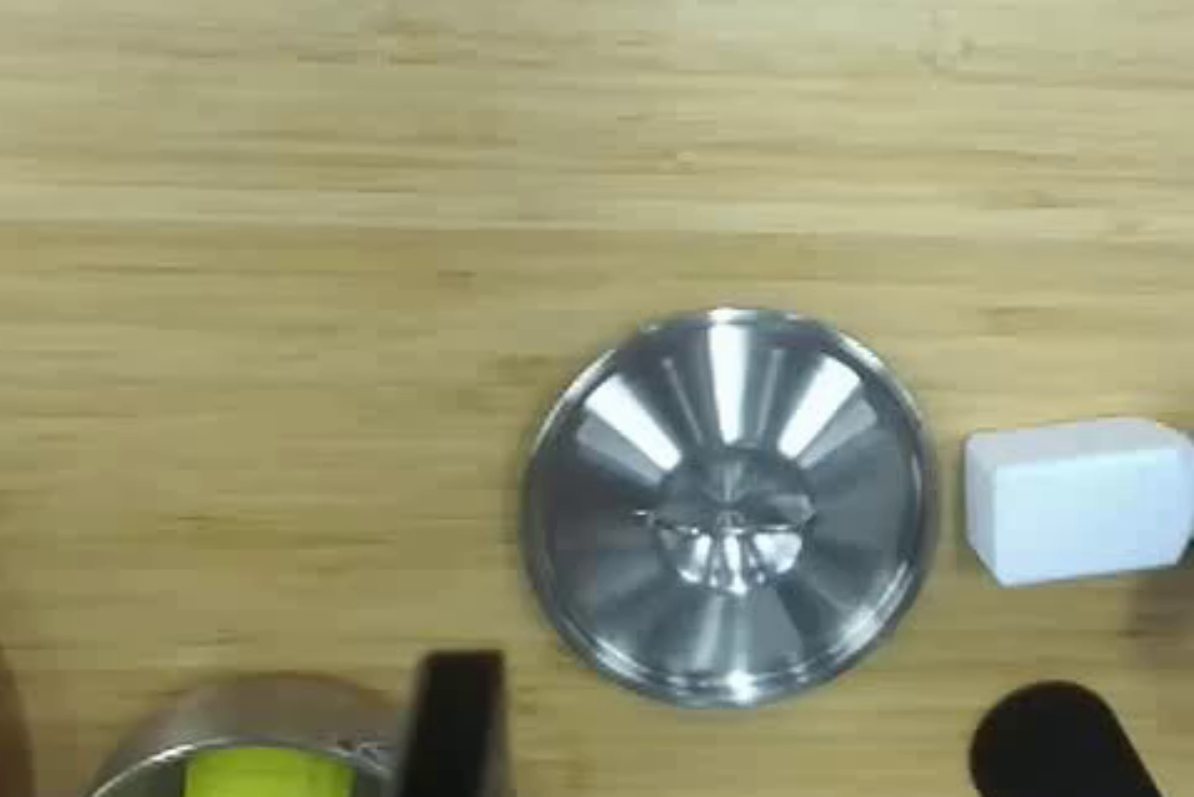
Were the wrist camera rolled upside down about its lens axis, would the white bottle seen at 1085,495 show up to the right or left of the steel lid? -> left
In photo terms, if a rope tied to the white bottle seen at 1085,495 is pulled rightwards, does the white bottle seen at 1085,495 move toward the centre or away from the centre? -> away from the centre
